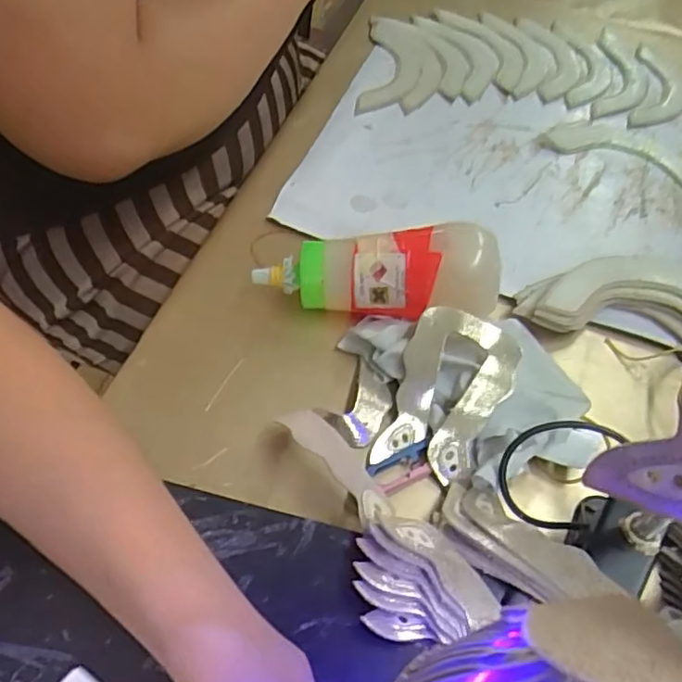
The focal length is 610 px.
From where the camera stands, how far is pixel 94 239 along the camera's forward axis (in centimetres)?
51.0

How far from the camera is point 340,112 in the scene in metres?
0.547

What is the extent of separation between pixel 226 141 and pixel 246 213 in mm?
104

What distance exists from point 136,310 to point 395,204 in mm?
238

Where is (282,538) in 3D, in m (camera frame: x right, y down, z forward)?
(-0.029, 0.097, 0.301)

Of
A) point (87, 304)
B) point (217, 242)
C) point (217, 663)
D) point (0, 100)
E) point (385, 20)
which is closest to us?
point (217, 663)

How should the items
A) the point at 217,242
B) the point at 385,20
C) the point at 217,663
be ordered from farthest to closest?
the point at 385,20 > the point at 217,242 > the point at 217,663

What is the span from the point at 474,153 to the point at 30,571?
453 millimetres

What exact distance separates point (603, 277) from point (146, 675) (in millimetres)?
365

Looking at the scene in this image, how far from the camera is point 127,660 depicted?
10.45 inches

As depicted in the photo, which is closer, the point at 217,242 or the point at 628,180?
the point at 217,242

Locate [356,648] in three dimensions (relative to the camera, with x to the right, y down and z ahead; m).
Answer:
(0.007, 0.138, 0.276)

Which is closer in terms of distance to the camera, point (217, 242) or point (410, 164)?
point (217, 242)

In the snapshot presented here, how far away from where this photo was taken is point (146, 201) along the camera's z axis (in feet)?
1.682

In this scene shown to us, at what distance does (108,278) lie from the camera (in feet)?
1.690

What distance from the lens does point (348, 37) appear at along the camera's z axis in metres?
0.629

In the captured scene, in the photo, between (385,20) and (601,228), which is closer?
(601,228)

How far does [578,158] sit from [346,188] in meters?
0.223

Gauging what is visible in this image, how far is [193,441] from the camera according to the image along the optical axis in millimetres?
357

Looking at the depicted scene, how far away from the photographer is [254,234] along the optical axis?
1.505 feet

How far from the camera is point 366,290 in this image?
0.384 m

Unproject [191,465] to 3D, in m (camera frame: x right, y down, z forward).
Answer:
(-0.085, 0.071, 0.349)

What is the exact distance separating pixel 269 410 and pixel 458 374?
0.117 meters
